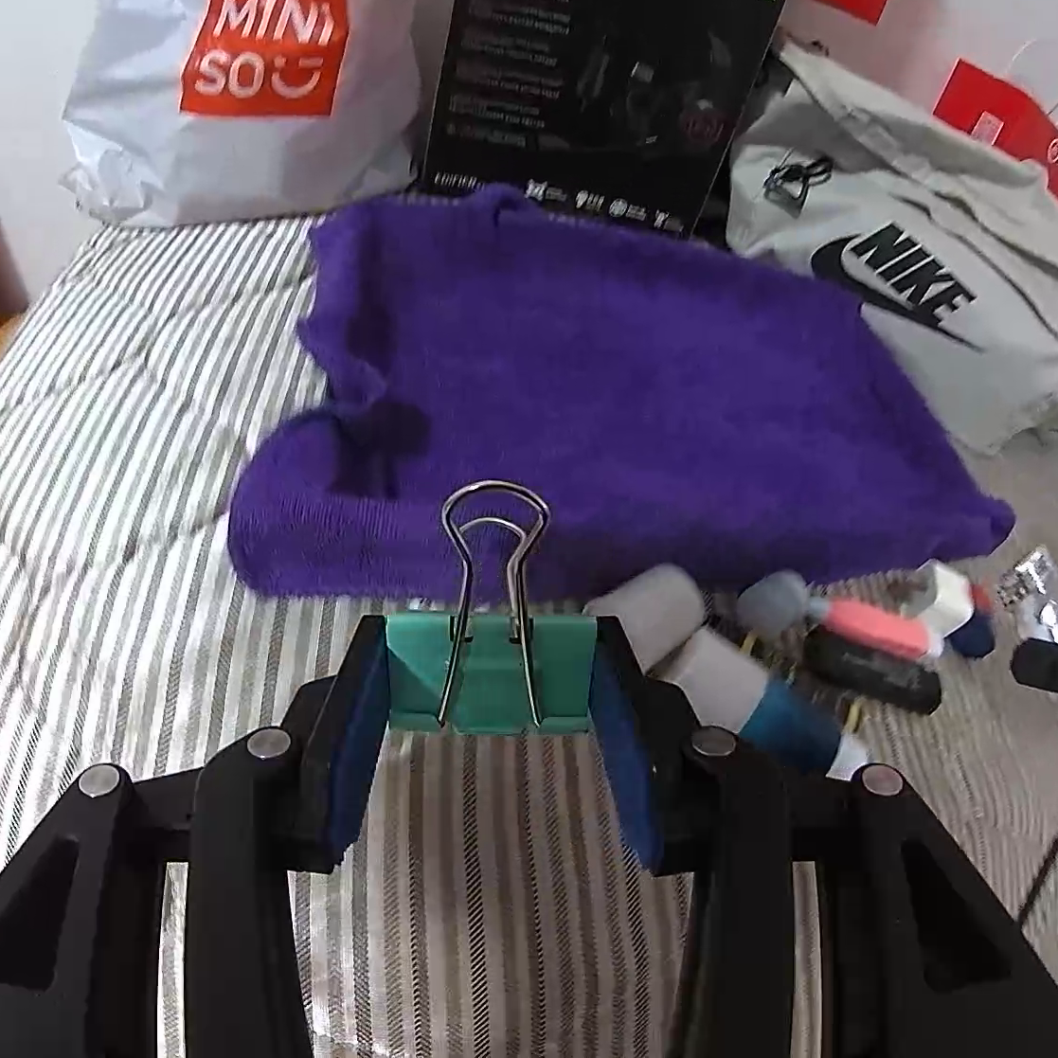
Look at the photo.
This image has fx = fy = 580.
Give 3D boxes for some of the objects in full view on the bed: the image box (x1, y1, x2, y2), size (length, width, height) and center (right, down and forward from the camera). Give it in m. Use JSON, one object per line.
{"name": "purple towel", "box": [228, 188, 1013, 600], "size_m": [0.350, 0.216, 0.039], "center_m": [0.069, -0.073, 0.259]}

